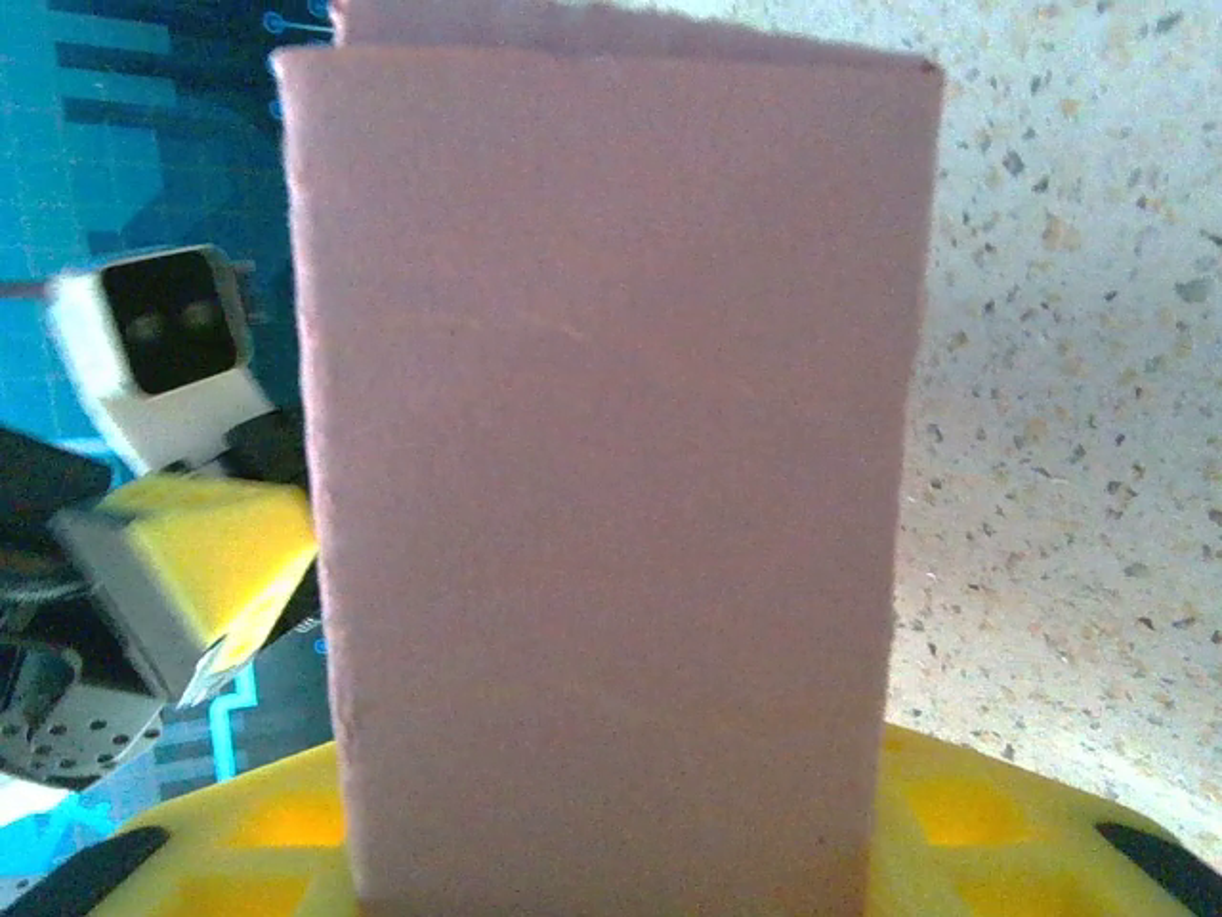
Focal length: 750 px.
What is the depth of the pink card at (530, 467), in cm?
5.1
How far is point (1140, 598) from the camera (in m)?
0.12
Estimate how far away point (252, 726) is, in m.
0.79
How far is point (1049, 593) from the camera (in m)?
0.13
